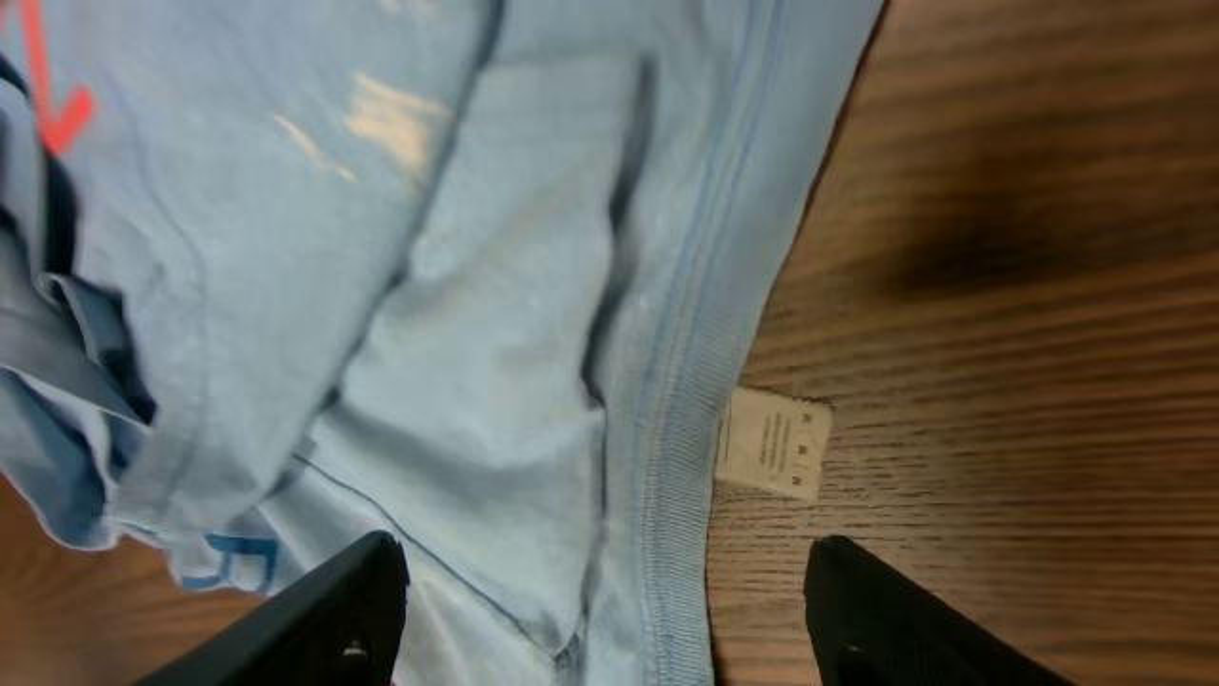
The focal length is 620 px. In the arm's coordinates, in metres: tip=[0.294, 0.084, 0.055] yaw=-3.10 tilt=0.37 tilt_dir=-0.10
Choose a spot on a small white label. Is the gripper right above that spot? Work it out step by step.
Small white label: pixel (772, 425)
Where the gripper would land: (700, 393)
Error right in the picture ≈ 0.018 m
Error up in the picture ≈ -0.006 m
Picture right, in the arm's axes = (cos(yaw), sin(yaw)) = (cos(-3.10), sin(-3.10)) = (-0.999, -0.042)
Picture up, in the arm's axes = (-sin(yaw), cos(yaw)) = (0.042, -0.999)
Move = error right · picture right + error up · picture up = 0.018 · (-0.999, -0.042) + (-0.006) · (0.042, -0.999) = (-0.018, 0.005) m
Target = tip + move = (0.294, 0.084) + (-0.018, 0.005) = (0.276, 0.089) m
Distance to move = √((-0.018)² + 0.005²) = 0.019 m
Lined up (within 0.02 m)? 0.019 < 0.02, so yes
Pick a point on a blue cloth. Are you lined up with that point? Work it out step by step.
Blue cloth: pixel (442, 206)
Where the gripper would land: (700, 393)
Error right in the picture ≈ -0.070 m
Error up in the picture ≈ 0.041 m
Picture right, in the arm's axes = (cos(yaw), sin(yaw)) = (cos(-3.10), sin(-3.10)) = (-0.999, -0.042)
Picture up, in the arm's axes = (-sin(yaw), cos(yaw)) = (0.042, -0.999)
Move = error right · picture right + error up · picture up = -0.070 · (-0.999, -0.042) + 0.041 · (0.042, -0.999) = (0.072, -0.038) m
Target = tip + move = (0.294, 0.084) + (0.072, -0.038) = (0.366, 0.046) m
Distance to move = √(0.072² + (-0.038)²) = 0.081 m
Lined up (within 0.02 m)? 0.081 ≥ 0.02, so no
